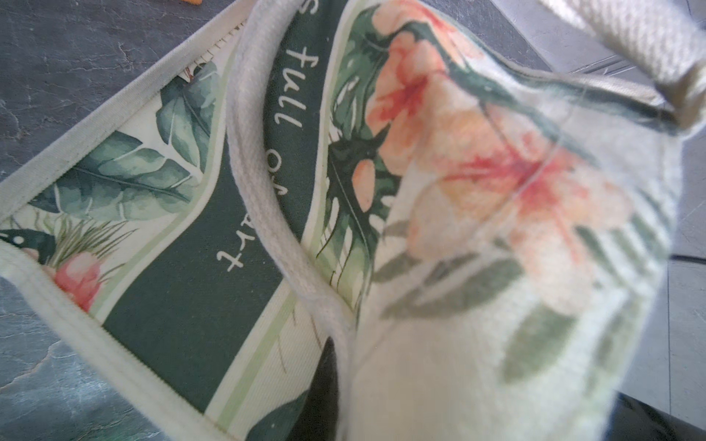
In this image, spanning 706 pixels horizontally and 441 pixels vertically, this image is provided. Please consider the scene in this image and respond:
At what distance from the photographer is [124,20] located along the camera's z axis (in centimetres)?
21.1

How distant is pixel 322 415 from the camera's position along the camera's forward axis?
0.063 m

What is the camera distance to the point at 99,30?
204 mm

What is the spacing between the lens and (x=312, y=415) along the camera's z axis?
65 mm

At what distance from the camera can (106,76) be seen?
0.672 ft

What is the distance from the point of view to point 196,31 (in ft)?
0.777

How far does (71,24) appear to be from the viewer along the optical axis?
0.195 metres

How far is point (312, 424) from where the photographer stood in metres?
0.064

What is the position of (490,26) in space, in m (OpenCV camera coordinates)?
(0.284, -0.357, 0.505)

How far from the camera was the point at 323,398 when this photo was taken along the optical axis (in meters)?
0.061
